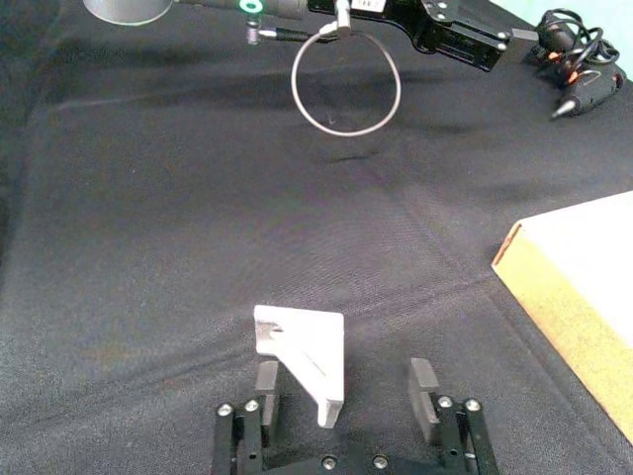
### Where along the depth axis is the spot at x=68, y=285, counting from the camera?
Roughly 213 mm.

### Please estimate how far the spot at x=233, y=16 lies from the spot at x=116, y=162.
Roughly 282 mm.

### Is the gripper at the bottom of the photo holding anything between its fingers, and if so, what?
No, it isn't gripping anything

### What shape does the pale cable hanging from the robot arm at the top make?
A round loop

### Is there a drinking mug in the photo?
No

